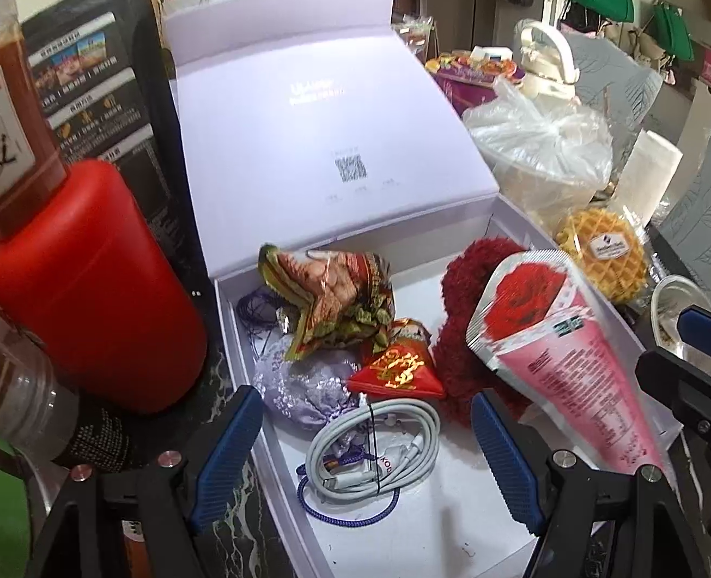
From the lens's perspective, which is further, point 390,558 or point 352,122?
point 352,122

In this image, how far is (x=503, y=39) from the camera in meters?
1.619

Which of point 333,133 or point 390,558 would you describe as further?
point 333,133

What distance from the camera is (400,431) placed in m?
0.185

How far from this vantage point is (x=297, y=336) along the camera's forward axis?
17.4 centimetres

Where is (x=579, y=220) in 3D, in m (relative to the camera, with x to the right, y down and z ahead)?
(0.187, -0.059, 0.231)

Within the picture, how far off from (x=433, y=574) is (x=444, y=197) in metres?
0.242

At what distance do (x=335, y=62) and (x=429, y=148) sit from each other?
0.118 m

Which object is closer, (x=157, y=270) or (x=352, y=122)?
(x=157, y=270)

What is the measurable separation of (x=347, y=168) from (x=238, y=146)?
8.1 cm

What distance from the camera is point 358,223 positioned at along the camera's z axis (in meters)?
0.214

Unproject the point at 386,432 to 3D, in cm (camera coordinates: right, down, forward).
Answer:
(1.8, 8.4, 18.5)

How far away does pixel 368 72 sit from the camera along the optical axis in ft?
0.815

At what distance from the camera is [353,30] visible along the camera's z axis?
263 mm

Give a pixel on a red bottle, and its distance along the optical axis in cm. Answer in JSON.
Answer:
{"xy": [93, 287], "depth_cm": 12.1}

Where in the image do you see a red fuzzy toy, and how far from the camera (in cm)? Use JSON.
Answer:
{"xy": [466, 287], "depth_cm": 16.7}

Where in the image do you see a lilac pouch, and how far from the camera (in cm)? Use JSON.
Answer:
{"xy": [300, 390], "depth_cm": 17.0}

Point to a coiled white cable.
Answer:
(376, 450)

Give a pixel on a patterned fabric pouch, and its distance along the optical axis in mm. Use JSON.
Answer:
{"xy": [333, 297], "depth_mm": 169}

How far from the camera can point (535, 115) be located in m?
0.248

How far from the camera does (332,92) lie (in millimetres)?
237

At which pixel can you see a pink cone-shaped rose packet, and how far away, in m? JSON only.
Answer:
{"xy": [556, 347], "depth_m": 0.131}

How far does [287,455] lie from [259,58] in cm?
31.4
